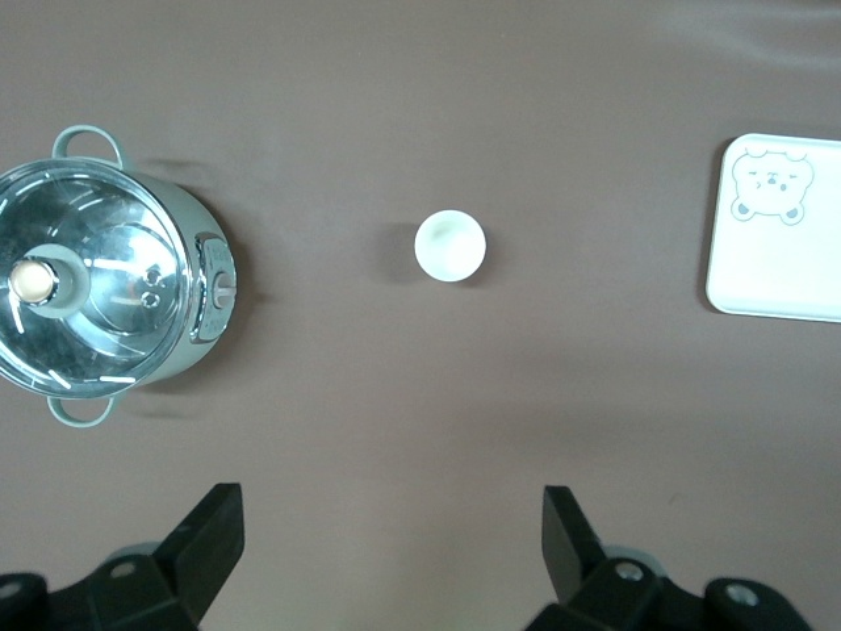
To center the gripper on the cup, go left or right?
Answer: right
What's the remaining forward stroke to the cup in millimetres? Digits only.
Answer: 413
Tell me whether the cup is above or below the gripper axis in the wrist view, and how far. Report lengths in millimetres. Digits only. Positive means up.
Answer: 112
